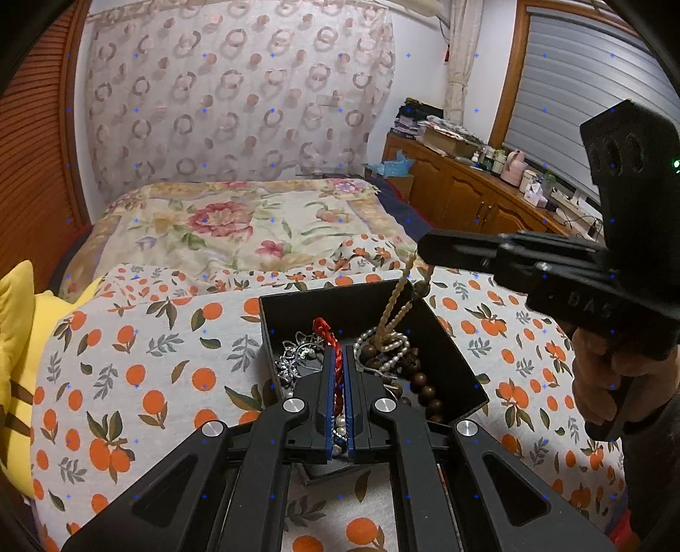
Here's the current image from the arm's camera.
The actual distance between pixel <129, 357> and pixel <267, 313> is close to 14.3 cm.
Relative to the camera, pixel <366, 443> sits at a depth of 6.7 cm.
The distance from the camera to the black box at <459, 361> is 17.2 cm.
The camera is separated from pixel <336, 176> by 194.7 cm.
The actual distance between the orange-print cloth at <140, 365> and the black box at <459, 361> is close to 26.0 cm.
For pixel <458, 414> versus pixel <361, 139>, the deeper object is pixel <361, 139>.
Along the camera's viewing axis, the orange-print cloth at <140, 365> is 17.1 cm out.
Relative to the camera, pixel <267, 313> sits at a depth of 18.8 cm.
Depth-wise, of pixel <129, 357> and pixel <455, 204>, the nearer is pixel <129, 357>.
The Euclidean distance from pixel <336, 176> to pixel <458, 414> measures 204.1 cm.
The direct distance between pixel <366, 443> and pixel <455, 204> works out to 169.3 cm.
